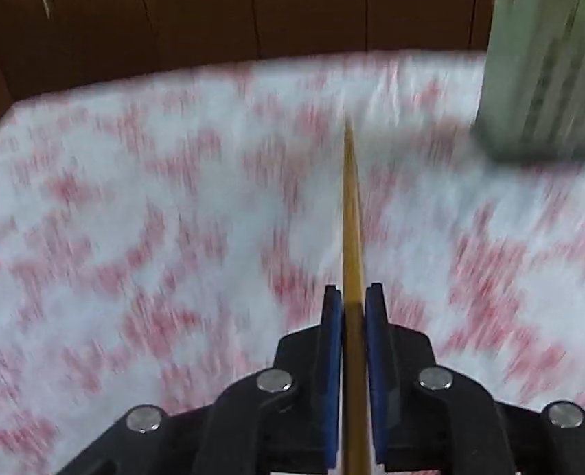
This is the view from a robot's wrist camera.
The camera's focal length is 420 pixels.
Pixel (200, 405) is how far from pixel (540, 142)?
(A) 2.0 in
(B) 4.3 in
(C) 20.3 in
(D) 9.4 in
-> D
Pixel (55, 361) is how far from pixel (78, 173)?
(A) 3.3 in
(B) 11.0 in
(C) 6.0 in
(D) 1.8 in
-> C
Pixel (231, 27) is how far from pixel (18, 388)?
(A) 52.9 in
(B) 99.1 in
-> A
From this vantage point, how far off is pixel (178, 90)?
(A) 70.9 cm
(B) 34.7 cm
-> B
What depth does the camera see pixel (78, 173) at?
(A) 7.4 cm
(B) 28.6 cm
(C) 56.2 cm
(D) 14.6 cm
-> B
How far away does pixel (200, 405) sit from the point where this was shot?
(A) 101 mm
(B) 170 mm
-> B
